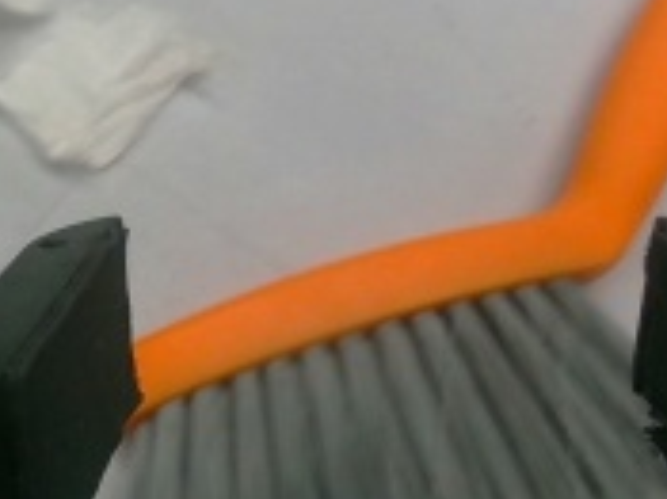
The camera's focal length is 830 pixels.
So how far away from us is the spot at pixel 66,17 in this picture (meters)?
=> 0.211
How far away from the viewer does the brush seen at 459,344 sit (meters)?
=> 0.176
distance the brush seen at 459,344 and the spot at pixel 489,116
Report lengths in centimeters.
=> 6.8
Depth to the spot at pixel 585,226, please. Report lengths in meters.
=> 0.184
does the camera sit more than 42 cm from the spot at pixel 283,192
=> nope
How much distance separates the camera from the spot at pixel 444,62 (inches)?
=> 8.6
